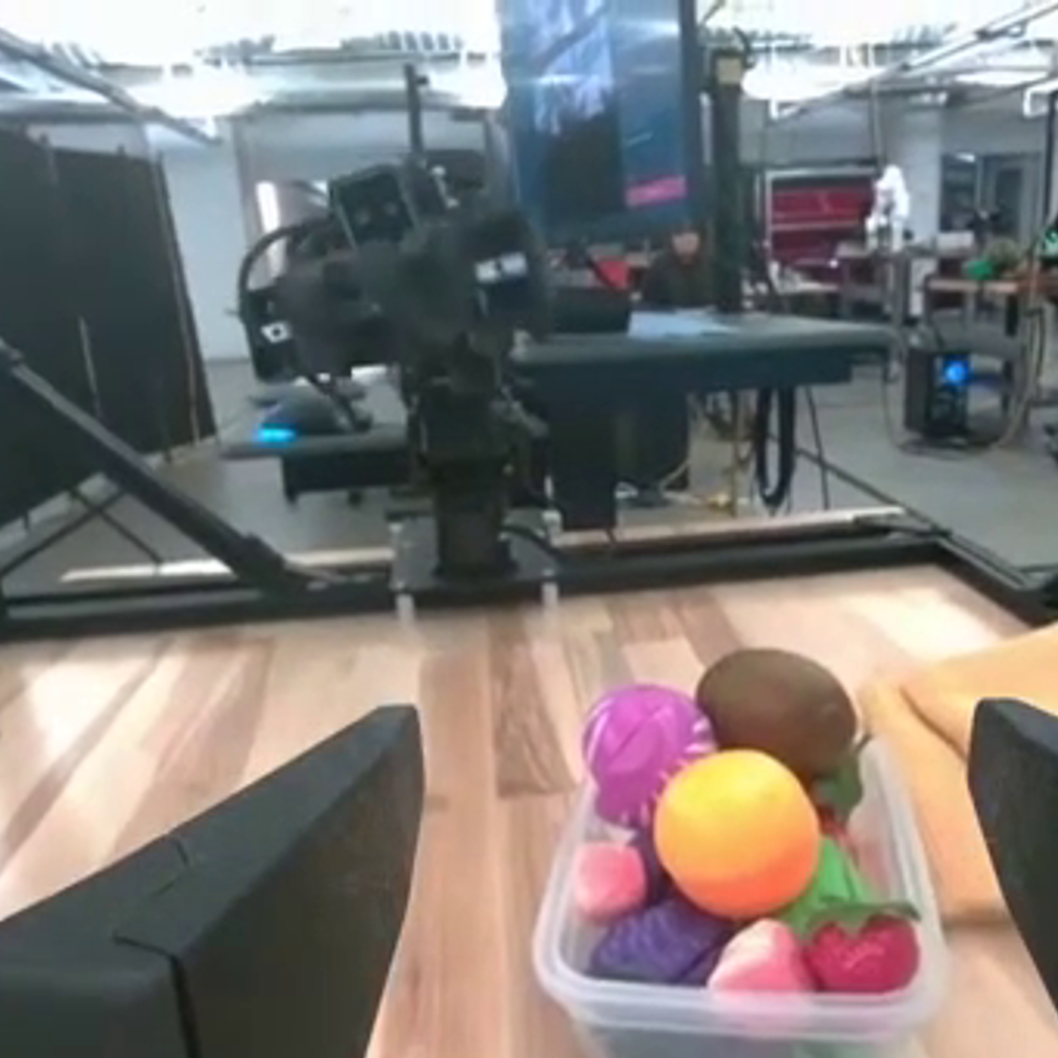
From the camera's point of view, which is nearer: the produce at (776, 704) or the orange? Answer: the orange
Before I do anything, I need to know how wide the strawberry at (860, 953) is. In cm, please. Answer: 3.1 cm
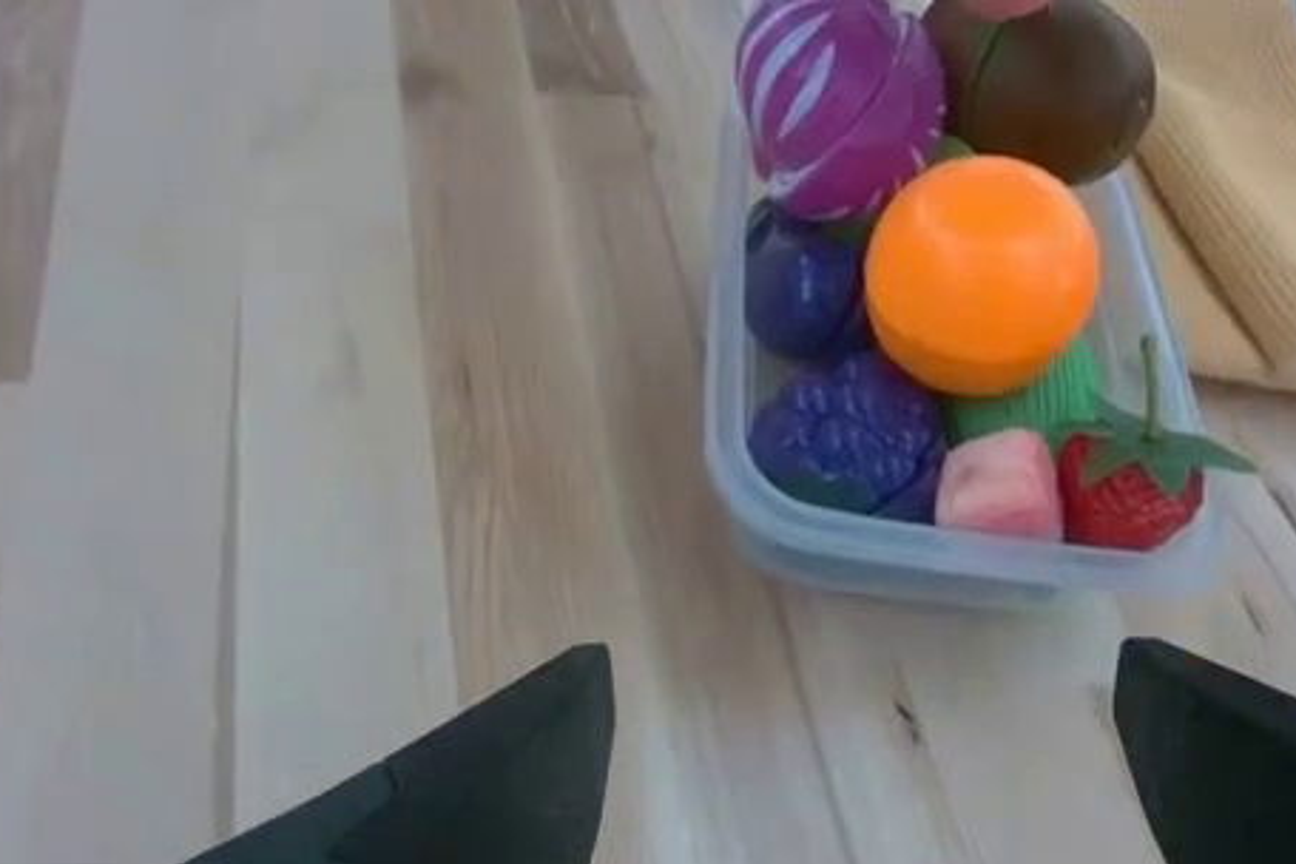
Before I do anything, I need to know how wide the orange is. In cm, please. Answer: 5.0 cm
